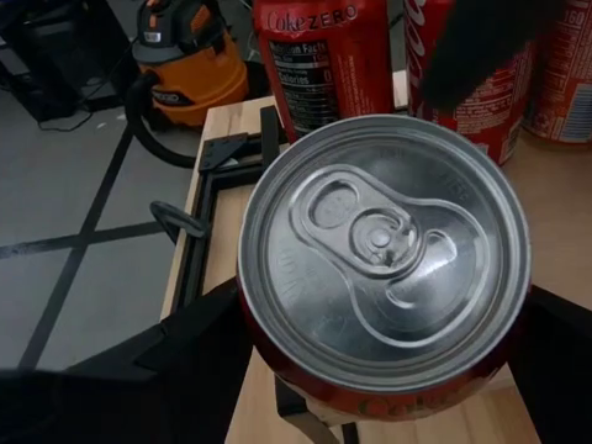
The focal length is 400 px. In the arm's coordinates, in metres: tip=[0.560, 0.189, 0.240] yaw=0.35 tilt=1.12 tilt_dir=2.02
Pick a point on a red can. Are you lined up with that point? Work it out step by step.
Red can: at (384, 252)
Spot straight below the gripper: (377, 295)
Gap right in the image ≈ 0.006 m
Gap up in the image ≈ -0.010 m (measured parallel to the ground, though from here the point appears above the landing spot)
Image right, in the arm's axes = (cos(yaw), sin(yaw)) = (cos(0.35), sin(0.35)) = (0.939, 0.343)
Image up, in the arm's axes = (-sin(yaw), cos(yaw)) = (-0.343, 0.939)
Move = gap right × image right + gap up × image up = 0.006 × (0.939, 0.343) + (-0.010) × (-0.343, 0.939) = (0.009, -0.007) m
Target = tip + move = (0.560, 0.189) + (0.009, -0.007) = (0.569, 0.182) m
Length of the move = √(0.009² + (-0.007)²) = 0.011 m
Lined up (within 0.02 m)? 0.011 < 0.02, so yes
